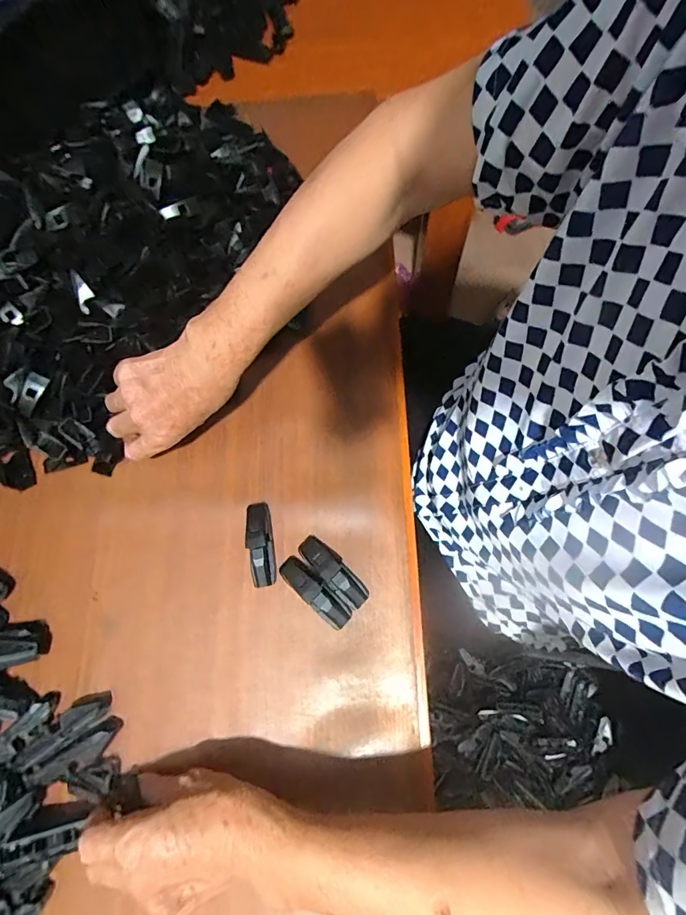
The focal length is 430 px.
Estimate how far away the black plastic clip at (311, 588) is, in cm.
37.1
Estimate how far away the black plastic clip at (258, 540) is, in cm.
38.6
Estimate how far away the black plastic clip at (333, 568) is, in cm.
37.7
